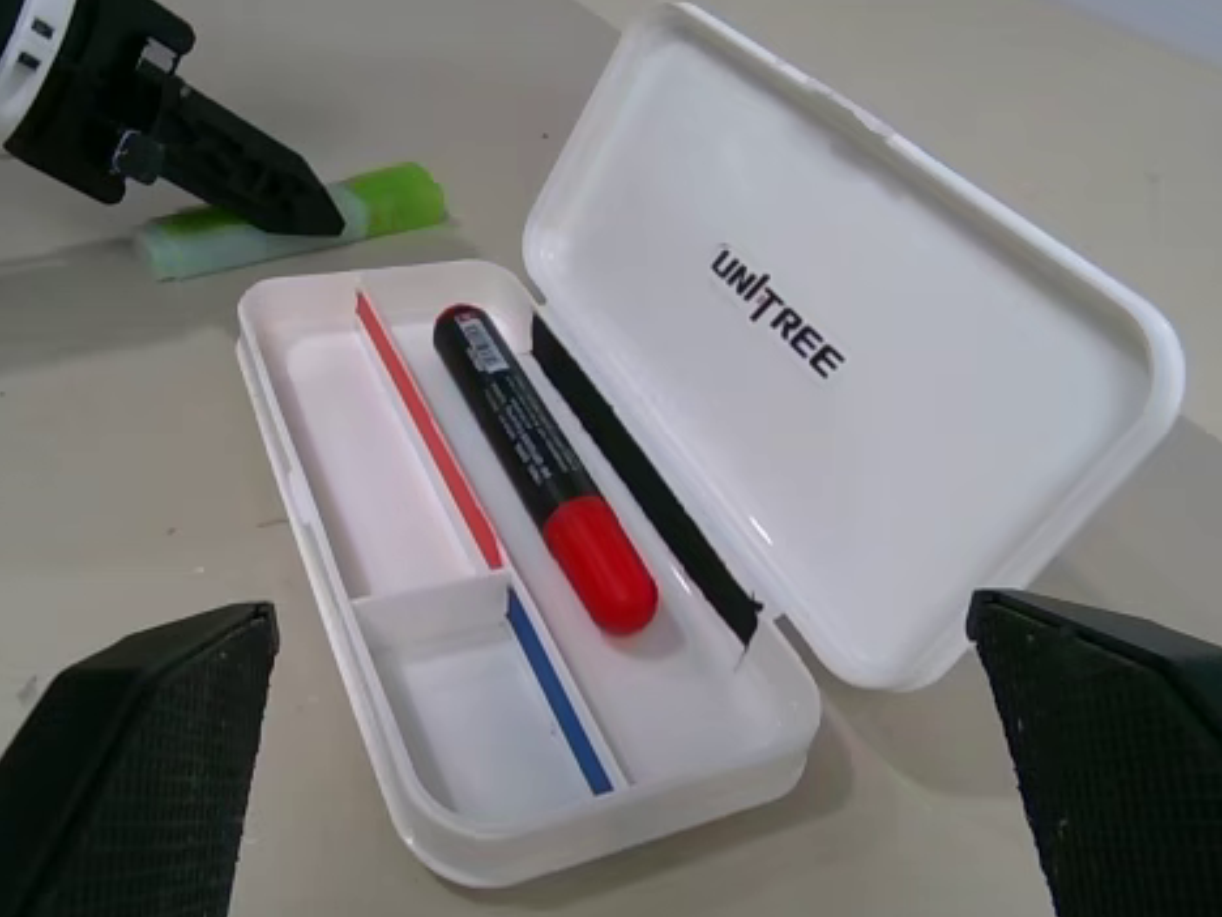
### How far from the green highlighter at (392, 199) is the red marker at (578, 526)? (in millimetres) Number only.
202

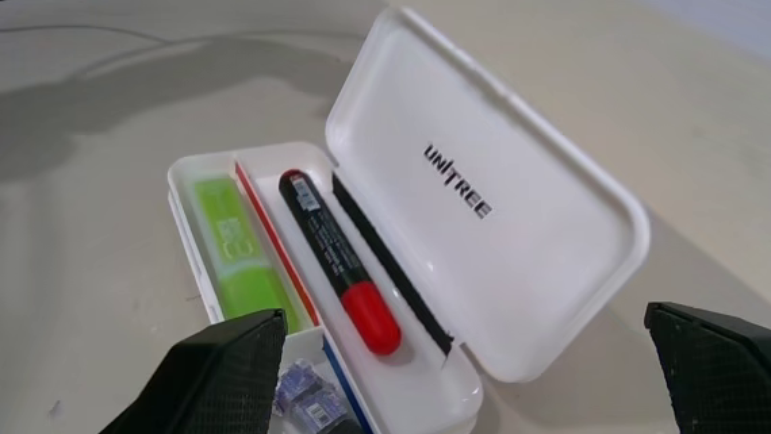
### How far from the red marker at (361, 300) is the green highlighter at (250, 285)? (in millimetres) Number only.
49

